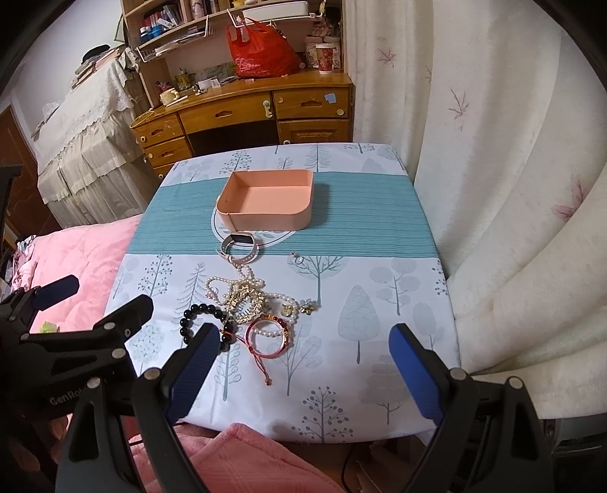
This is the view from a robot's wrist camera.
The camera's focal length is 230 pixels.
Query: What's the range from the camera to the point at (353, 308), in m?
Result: approximately 0.329 m
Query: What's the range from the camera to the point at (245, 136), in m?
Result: approximately 1.097 m
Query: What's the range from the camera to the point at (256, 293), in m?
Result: approximately 0.345 m
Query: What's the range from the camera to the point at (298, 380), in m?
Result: approximately 0.279 m
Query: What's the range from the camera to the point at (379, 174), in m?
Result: approximately 0.486 m
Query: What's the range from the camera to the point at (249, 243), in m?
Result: approximately 0.404 m
